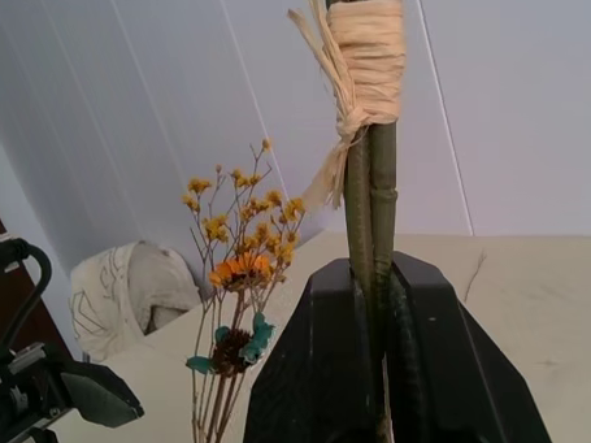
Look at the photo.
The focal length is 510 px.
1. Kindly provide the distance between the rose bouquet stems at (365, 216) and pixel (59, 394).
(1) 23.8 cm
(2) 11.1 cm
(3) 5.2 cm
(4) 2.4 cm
(1)
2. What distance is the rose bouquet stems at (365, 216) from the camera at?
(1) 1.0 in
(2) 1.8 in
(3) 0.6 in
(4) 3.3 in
(4)
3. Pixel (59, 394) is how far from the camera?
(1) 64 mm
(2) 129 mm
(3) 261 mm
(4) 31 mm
(3)
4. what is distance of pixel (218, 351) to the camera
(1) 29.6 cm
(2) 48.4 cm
(1)
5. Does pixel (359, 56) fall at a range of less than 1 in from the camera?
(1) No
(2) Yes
(1)
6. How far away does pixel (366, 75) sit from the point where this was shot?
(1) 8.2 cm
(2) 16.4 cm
(1)
